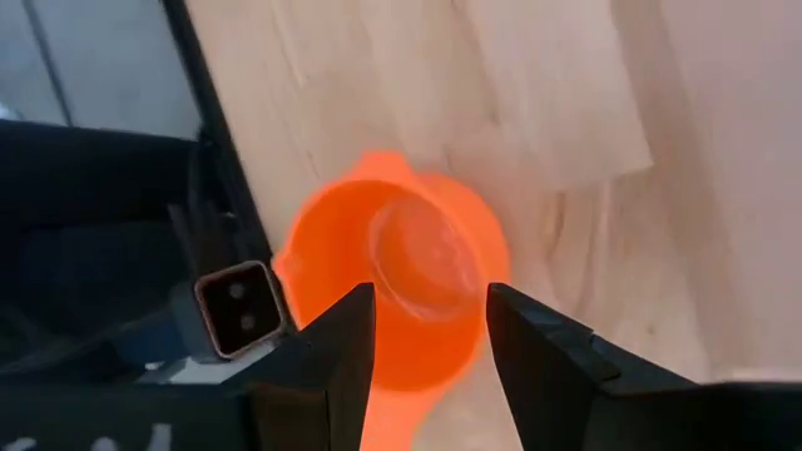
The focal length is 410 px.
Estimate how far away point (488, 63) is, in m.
0.16
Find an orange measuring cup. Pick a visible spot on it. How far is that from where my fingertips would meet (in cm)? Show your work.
Where the fingertips would meet: at (437, 297), depth ≈ 10.9 cm
Orange measuring cup: at (396, 229), depth ≈ 18.4 cm
Forward = object depth - fingertip depth = 18.4 - 10.9 = 7.5 cm
Right of the fingertips ≈ -1.1 cm
Down from the fingertips ≈ -1.8 cm
Total distance = √(forward² + right² + down²) = √(7.5² + (-1.1)² + (-1.8)²) = 7.8 cm
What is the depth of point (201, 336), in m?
0.20
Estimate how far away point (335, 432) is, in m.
0.06
